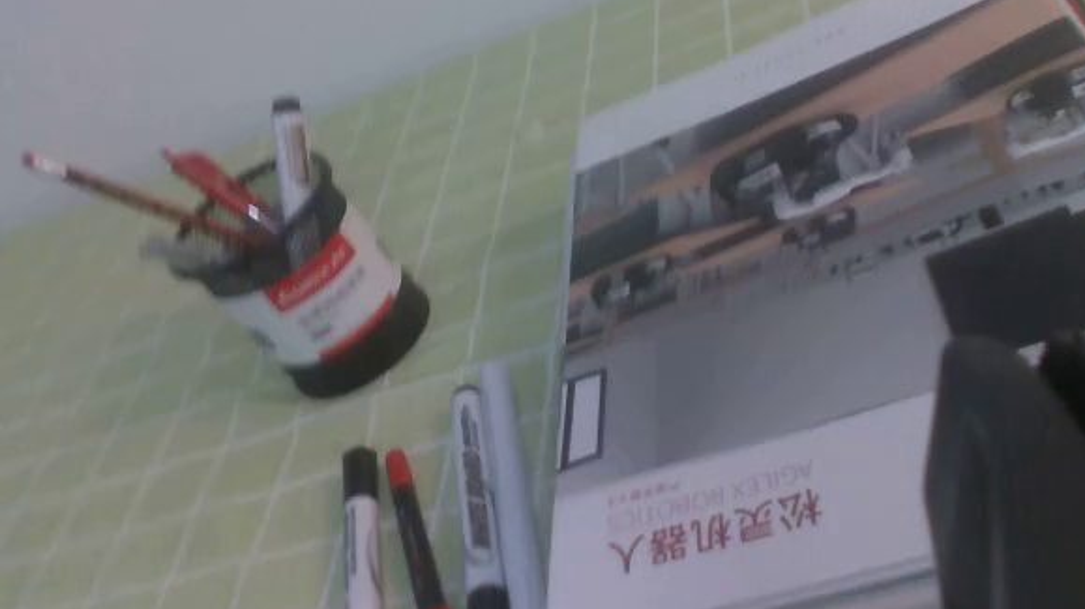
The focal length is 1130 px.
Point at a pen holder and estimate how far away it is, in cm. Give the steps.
Location: (340, 315)
Edge pixels: (270, 242), (378, 374)
Size in the image = sqrt((378 - 270)^2 + (374 - 242)^2) = 171 px
Actual size: about 8.7 cm
Distance from the camera = focal length * actual size / size in the image = 1130 * 8.7 / 171 = 57.5 cm
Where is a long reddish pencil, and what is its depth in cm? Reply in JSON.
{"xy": [135, 199], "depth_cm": 56.3}
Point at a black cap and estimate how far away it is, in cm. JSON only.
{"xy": [360, 461], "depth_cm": 50.8}
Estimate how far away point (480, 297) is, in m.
0.584
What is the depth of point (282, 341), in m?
0.544
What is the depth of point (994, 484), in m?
0.093
